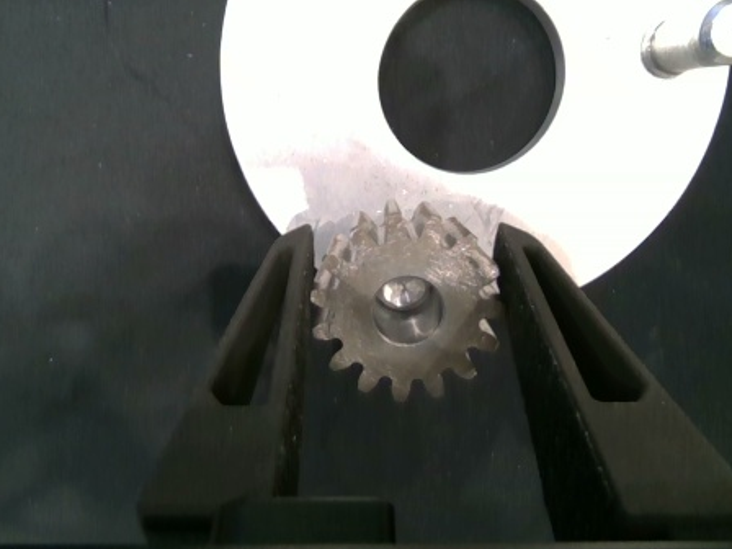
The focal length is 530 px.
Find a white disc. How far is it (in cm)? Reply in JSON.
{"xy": [587, 190], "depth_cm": 15.0}
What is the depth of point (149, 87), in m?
0.155
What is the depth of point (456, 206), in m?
0.152
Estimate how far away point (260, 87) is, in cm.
14.6
